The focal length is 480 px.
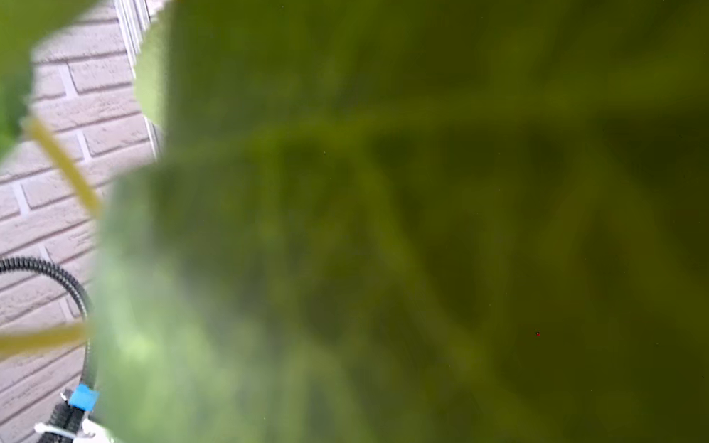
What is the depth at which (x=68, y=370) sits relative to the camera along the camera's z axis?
795mm

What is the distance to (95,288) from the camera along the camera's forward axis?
0.07m

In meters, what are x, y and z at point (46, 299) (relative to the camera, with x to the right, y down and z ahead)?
(-0.492, 0.119, 0.757)

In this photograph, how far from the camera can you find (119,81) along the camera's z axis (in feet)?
2.74

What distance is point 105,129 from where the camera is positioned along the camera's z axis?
0.82m

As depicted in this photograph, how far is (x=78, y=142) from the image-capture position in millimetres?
784

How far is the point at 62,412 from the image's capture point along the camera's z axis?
31.7 cm

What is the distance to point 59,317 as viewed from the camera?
775 millimetres

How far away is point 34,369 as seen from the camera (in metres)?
0.75

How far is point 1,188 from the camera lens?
0.69 m
